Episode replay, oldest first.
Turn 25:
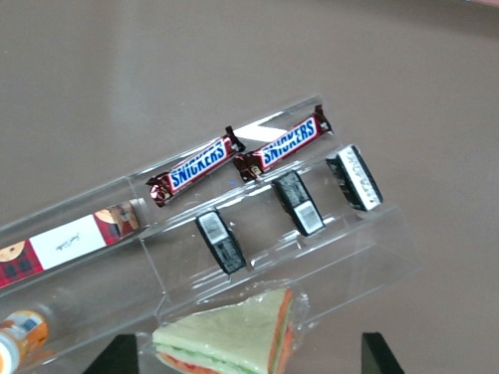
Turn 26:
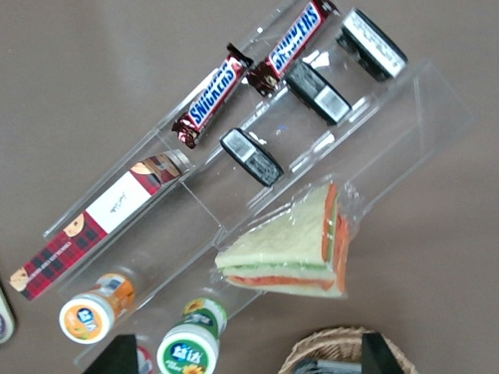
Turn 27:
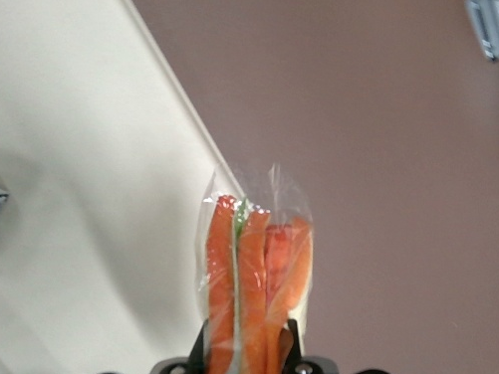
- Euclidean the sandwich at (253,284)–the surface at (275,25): 30.7 cm.
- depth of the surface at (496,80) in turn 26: 49.5 cm.
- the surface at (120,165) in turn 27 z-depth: 34.9 cm.
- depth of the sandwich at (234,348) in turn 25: 32.8 cm.
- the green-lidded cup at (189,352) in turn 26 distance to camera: 35.2 cm.
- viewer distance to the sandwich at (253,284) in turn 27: 14.1 cm.
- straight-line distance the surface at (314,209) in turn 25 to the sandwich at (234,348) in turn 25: 17.0 cm.
